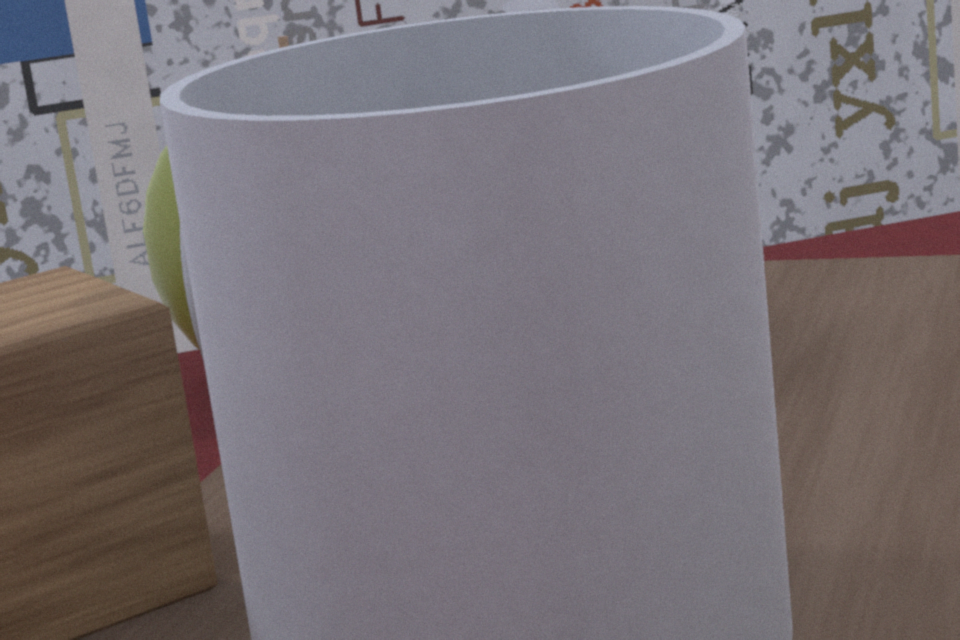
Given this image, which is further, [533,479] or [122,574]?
[122,574]

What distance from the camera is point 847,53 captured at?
2.667ft

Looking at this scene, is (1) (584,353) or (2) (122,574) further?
(2) (122,574)

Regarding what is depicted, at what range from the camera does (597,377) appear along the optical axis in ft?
0.852

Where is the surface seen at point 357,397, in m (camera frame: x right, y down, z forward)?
(-0.017, 0.011, 0.261)

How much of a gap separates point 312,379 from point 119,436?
3.43 inches

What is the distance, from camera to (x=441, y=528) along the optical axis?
26.4cm

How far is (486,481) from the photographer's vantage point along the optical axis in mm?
261

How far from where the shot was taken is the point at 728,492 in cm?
27.8

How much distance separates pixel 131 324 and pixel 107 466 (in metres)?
0.026

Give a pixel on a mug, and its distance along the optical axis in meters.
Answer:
(489, 328), 0.255 meters

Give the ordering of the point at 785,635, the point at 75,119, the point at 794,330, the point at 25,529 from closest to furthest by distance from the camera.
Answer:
the point at 785,635 < the point at 25,529 < the point at 794,330 < the point at 75,119

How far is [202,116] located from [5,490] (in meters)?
0.099

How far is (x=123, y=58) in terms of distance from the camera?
2.433ft

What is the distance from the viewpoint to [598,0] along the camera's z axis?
2.562 ft

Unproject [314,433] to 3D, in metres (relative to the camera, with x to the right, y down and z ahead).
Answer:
(-0.024, 0.016, 0.267)

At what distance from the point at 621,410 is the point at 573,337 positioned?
0.014m

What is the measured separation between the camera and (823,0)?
804 mm
